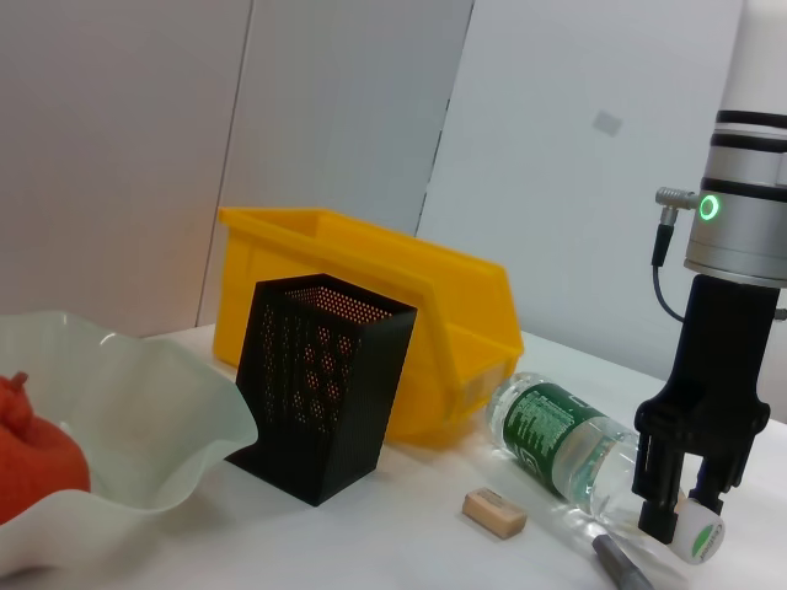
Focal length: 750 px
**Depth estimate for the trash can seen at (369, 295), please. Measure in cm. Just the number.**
46.5

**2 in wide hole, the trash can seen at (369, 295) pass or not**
No

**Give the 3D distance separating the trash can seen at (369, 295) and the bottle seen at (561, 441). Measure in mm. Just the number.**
154

